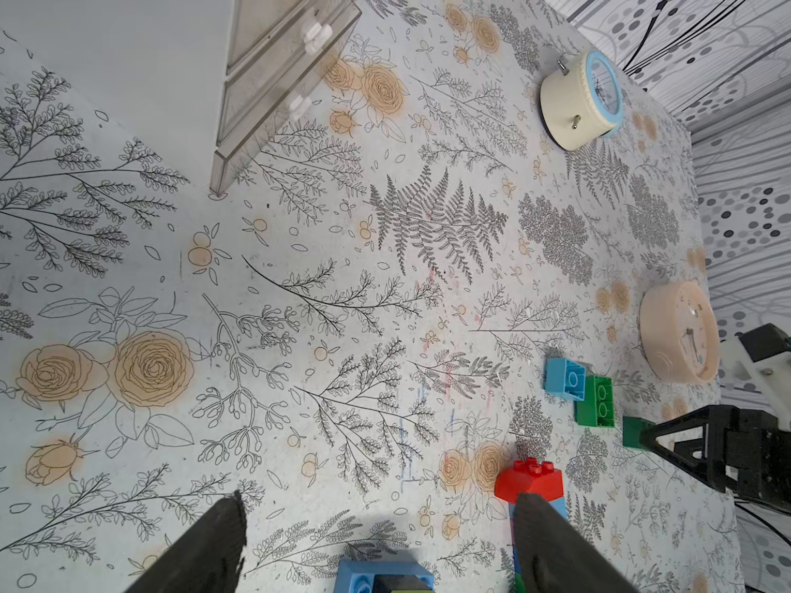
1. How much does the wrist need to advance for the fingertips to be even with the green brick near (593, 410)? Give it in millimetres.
Around 205 millimetres forward.
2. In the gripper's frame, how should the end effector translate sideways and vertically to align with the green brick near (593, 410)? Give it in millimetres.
The gripper should go 218 millimetres to the right and 149 millimetres down.
